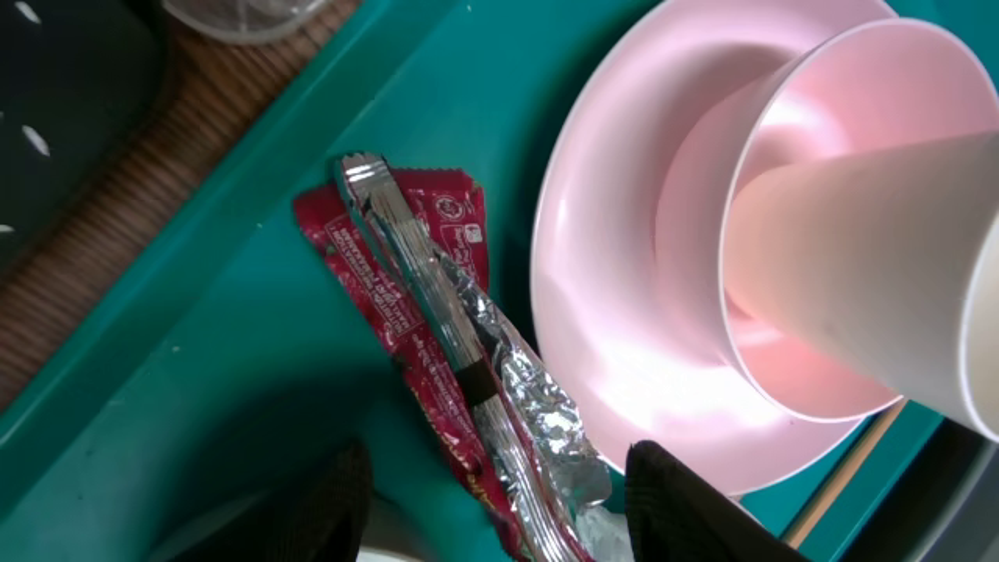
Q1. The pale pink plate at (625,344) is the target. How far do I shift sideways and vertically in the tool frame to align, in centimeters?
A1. Right by 4.5 centimeters, down by 2.8 centimeters

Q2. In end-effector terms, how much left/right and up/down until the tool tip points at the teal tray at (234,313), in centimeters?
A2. Left by 7.5 centimeters, up by 0.1 centimeters

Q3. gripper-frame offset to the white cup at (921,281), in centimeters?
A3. Right by 9.3 centimeters, up by 2.4 centimeters, forward by 2.9 centimeters

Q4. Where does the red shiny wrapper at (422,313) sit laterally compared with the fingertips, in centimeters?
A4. Left by 2.1 centimeters

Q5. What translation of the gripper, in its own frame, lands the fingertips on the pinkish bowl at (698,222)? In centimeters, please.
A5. Right by 5.8 centimeters, up by 2.3 centimeters, forward by 6.9 centimeters

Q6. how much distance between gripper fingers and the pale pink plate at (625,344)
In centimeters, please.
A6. 9.8 centimeters

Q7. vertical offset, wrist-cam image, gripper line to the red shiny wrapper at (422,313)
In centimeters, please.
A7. Up by 0.4 centimeters

